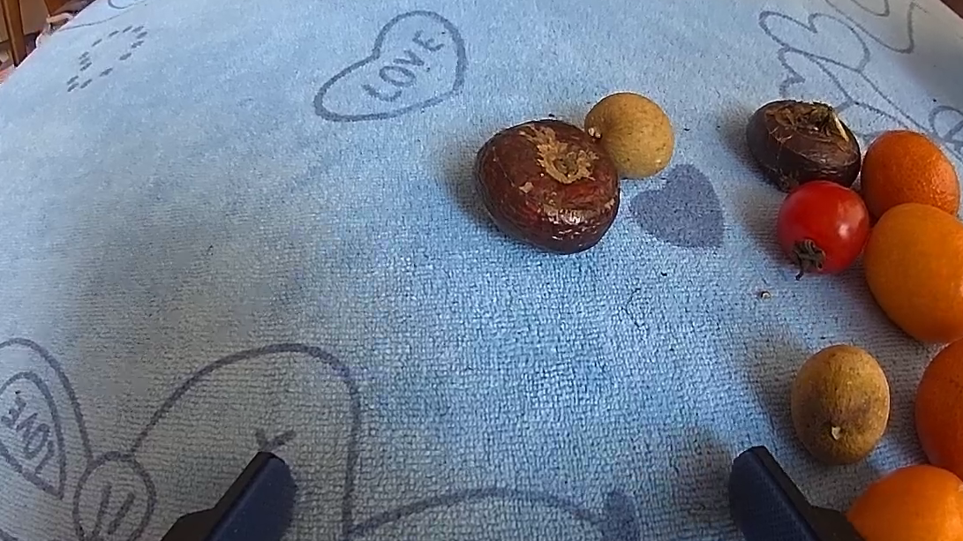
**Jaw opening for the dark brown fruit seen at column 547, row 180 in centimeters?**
3.8 cm

